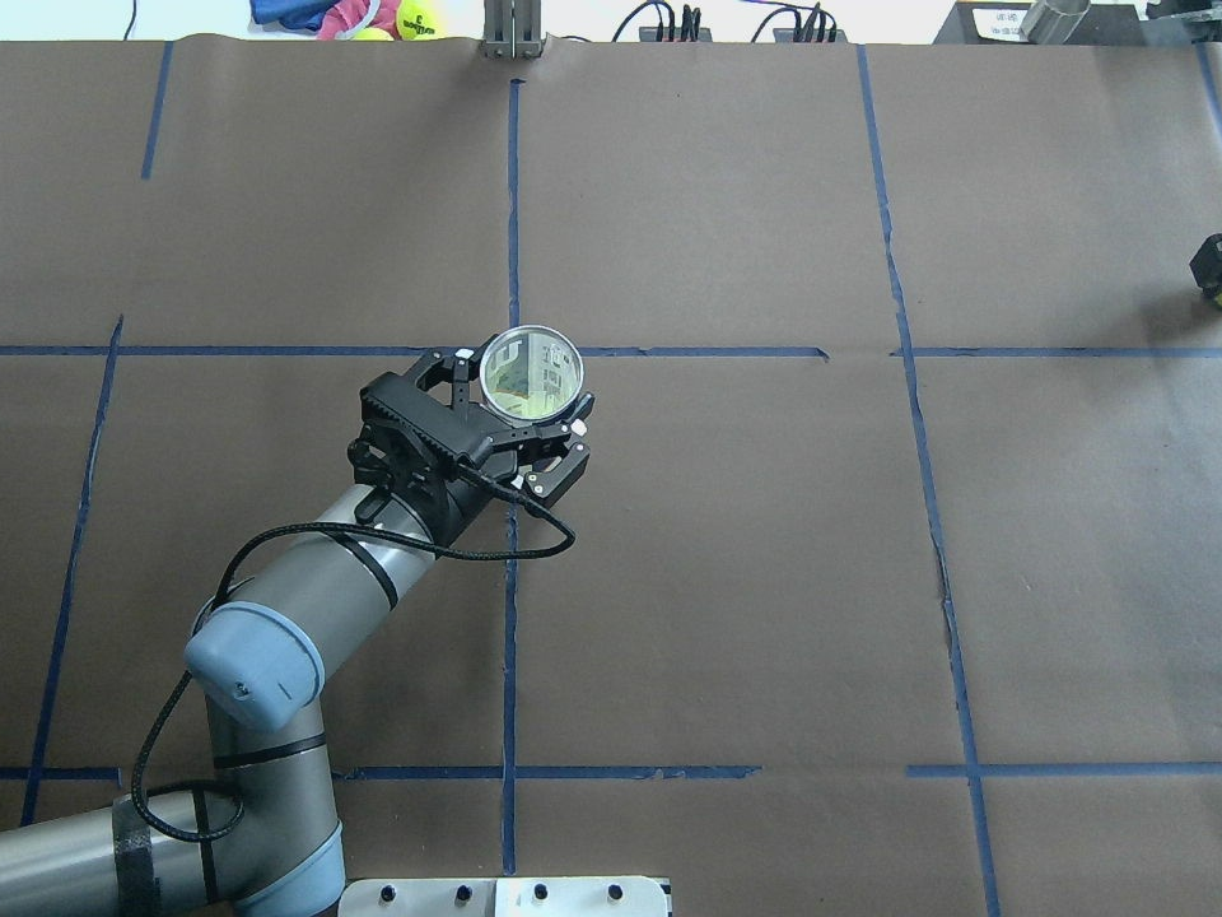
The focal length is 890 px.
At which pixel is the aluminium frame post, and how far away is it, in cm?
(512, 28), 99.2 cm
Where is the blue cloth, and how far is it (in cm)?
(295, 17), 117.5 cm
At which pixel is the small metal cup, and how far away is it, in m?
(1046, 22), 1.076 m
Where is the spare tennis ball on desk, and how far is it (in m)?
(416, 22), 1.120 m
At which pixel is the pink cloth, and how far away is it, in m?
(341, 19), 1.159 m
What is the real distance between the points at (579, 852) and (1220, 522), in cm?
67.2
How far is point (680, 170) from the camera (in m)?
0.978
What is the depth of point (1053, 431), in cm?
86.7
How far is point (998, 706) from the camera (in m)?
0.781
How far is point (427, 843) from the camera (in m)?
0.736
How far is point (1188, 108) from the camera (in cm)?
101.8
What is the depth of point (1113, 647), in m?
0.797
